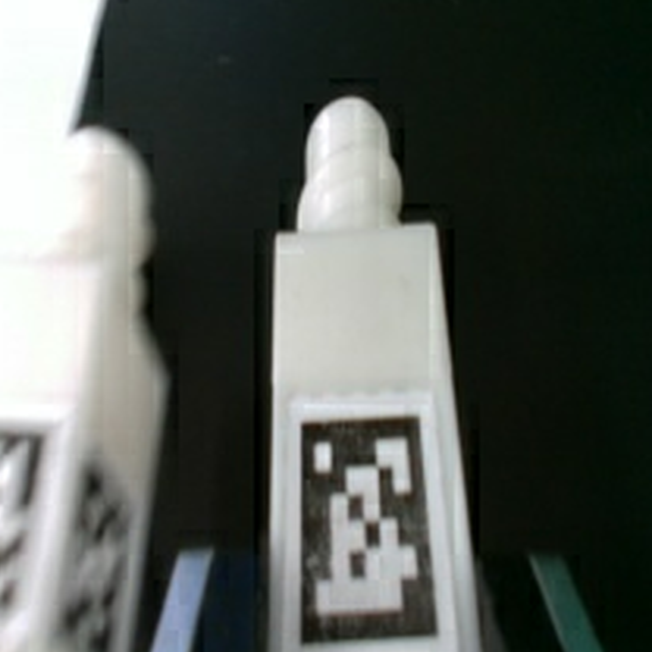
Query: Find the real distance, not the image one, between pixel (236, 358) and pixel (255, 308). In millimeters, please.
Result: 9 mm
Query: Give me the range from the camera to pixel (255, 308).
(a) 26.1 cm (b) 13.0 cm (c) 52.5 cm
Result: (b) 13.0 cm
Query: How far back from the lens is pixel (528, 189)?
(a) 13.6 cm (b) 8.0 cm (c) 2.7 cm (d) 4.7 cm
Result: (a) 13.6 cm
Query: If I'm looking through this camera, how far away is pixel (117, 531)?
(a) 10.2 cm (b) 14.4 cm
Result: (a) 10.2 cm
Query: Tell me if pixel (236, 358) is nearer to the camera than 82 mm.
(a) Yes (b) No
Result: (b) No
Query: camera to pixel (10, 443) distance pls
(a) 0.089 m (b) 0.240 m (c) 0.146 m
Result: (a) 0.089 m
